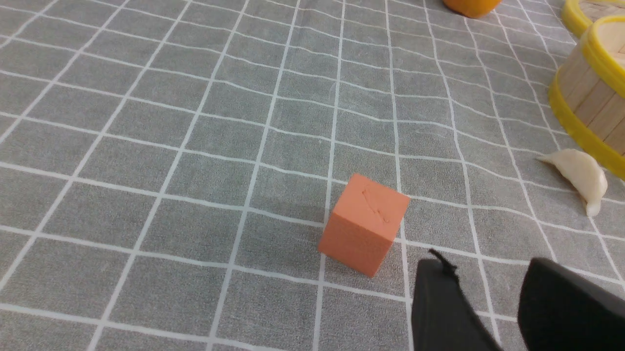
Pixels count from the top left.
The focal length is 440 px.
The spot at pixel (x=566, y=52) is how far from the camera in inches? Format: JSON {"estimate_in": 20.5}
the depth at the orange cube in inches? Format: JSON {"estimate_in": 8.8}
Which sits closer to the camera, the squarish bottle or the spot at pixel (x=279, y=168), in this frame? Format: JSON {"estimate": null}
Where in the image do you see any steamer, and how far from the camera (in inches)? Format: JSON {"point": [593, 92], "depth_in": 14.9}
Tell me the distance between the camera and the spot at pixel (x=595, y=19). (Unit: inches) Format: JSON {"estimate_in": 22.3}
